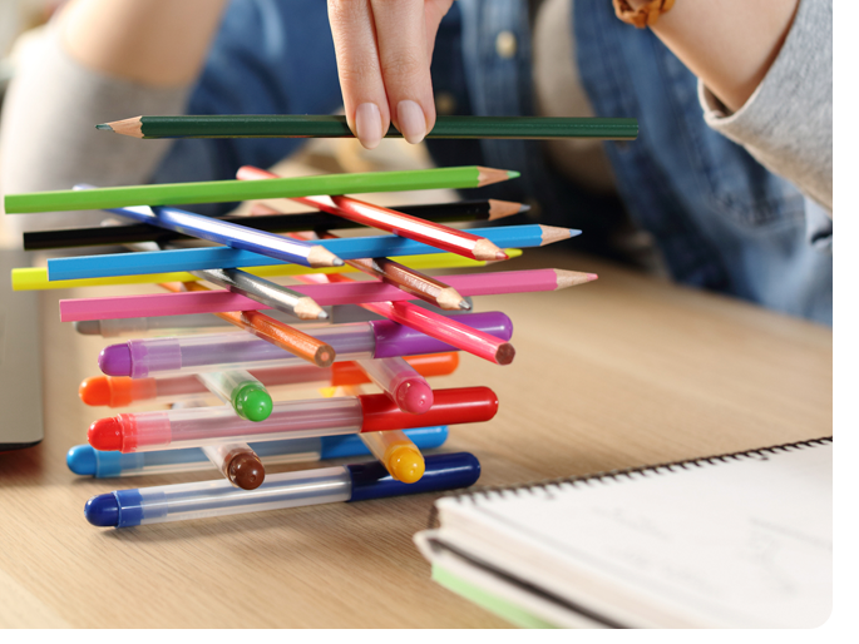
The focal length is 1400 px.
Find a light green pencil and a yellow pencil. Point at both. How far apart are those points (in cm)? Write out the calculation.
Light green pencil: pixel (252, 189), depth ≈ 47.0 cm
Yellow pencil: pixel (266, 272), depth ≈ 47.8 cm
Difference across the image ≈ 2.9 cm
Depth difference = 47.8 - 47.0 = 0.8 cm
Distance = √(difference across the image² + depth difference²) = √(2.9² + 0.8²) = 3.0 cm
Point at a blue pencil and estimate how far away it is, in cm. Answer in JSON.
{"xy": [255, 258], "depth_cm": 46.6}
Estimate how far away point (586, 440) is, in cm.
55.6
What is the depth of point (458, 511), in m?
0.392
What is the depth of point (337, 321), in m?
0.474
